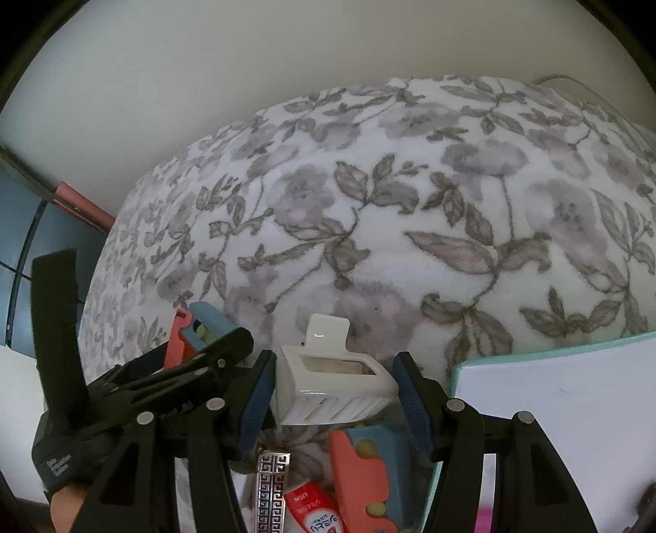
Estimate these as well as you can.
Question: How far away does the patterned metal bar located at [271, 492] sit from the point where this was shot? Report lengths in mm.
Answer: 117 millimetres

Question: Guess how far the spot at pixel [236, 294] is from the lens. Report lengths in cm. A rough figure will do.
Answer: 20 centimetres

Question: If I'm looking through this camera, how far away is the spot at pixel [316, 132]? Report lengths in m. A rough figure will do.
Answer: 0.23 metres

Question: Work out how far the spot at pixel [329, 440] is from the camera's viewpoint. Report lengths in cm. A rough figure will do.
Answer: 12 centimetres

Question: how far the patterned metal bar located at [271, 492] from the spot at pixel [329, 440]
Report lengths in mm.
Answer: 60 millimetres

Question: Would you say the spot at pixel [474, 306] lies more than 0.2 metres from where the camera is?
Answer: no

